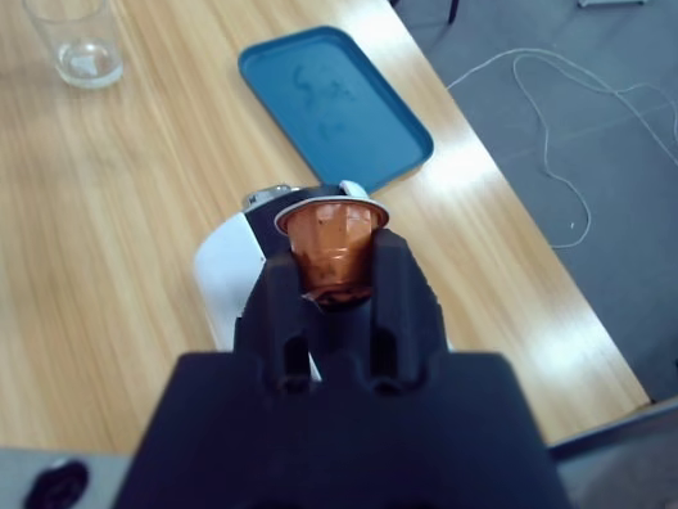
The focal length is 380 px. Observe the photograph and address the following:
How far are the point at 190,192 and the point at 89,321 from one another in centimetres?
15.5

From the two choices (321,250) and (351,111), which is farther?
(351,111)

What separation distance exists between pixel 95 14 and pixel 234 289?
0.356m

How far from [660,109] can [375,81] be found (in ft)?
7.881

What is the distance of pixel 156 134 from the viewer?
0.414 meters

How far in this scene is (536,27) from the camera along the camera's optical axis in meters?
2.078

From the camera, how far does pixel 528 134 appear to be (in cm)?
171.3

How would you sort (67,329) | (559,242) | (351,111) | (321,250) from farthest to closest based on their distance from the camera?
1. (559,242)
2. (351,111)
3. (67,329)
4. (321,250)

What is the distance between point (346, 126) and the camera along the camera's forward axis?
1.583 feet

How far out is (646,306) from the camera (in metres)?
1.492

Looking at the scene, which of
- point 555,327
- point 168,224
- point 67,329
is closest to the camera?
point 67,329

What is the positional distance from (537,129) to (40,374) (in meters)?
1.956

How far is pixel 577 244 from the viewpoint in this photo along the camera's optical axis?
1.525m

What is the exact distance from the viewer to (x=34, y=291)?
0.325 metres

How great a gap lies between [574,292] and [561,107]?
1.760 metres

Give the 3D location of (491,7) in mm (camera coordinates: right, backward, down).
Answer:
(808, -2044, -1313)

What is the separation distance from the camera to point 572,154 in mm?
1735

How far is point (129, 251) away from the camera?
35.9 centimetres

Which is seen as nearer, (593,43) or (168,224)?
(168,224)

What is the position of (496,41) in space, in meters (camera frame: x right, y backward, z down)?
(0.788, -1.929, -1.065)

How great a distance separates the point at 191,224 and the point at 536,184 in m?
1.575

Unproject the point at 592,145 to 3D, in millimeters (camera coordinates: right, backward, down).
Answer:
(1194, -1800, -511)

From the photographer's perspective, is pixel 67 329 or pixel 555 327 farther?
pixel 555 327
